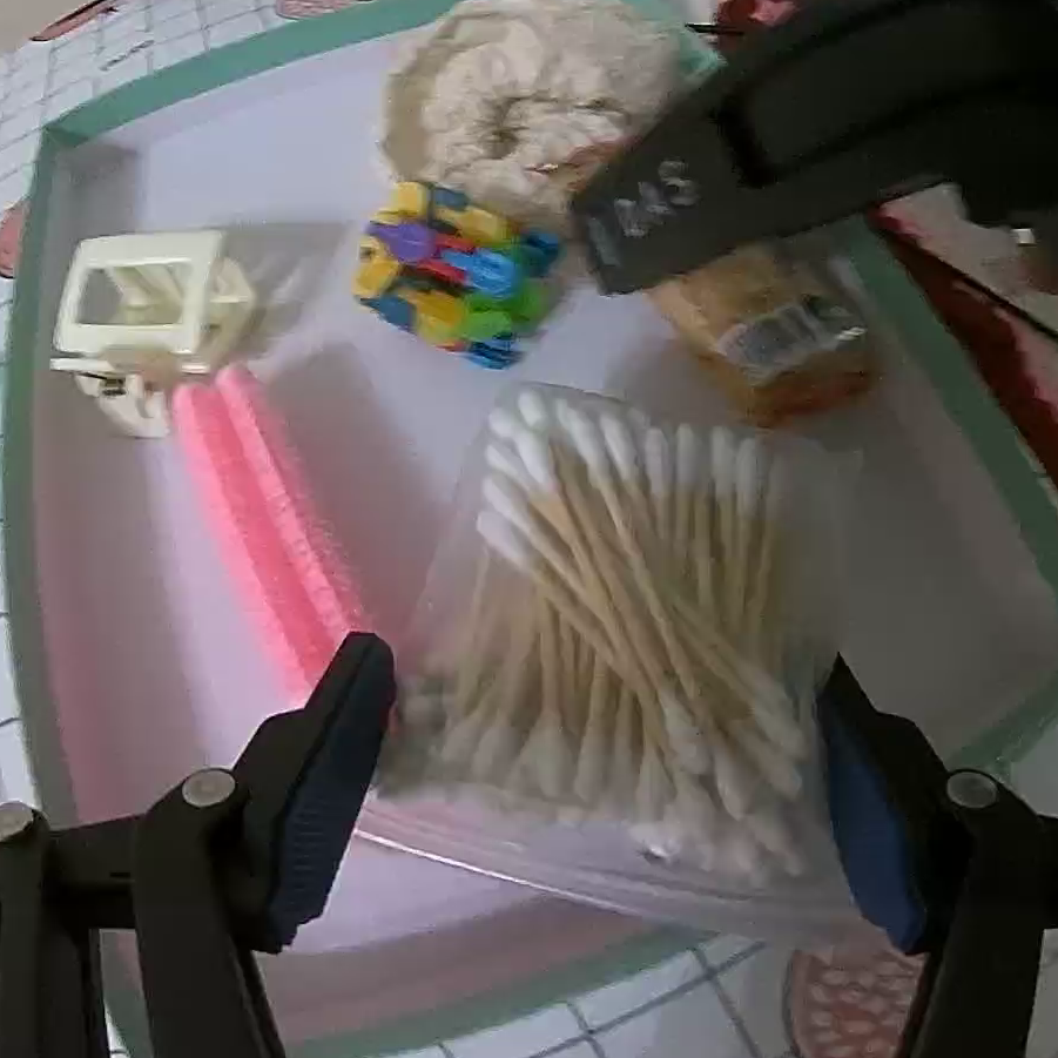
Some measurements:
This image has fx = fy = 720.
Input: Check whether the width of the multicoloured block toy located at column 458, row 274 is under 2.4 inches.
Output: yes
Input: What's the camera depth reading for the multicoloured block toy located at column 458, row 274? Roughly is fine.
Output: 6 inches
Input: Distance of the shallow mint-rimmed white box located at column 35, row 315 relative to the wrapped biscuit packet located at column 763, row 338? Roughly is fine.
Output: 8 inches
